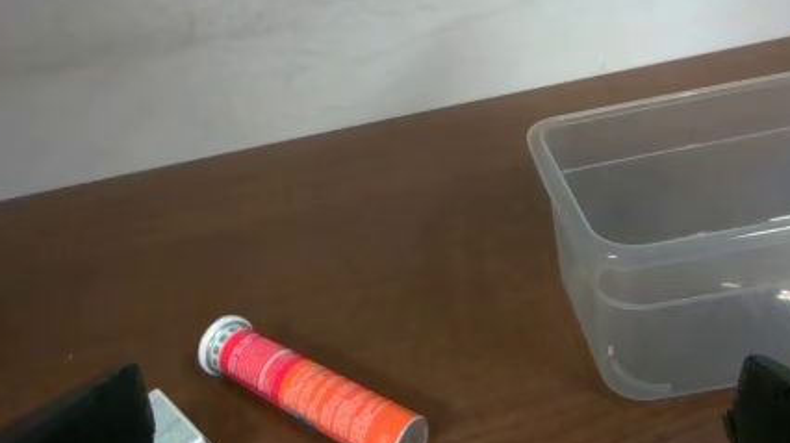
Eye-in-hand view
Along the tool axis, the container at (768, 202) sits beyond the tool tip by 26.0 cm.
Aligning the TCP with the container at (768, 202) requires a shift to the right.
